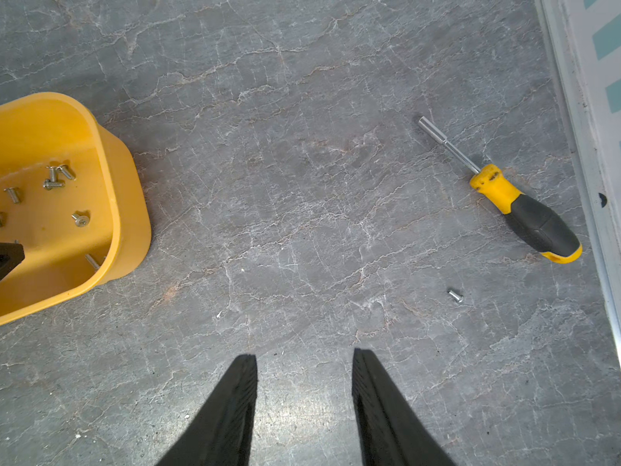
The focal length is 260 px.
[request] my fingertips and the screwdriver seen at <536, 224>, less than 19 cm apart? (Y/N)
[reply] N
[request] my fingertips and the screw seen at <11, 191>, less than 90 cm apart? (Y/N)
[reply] Y
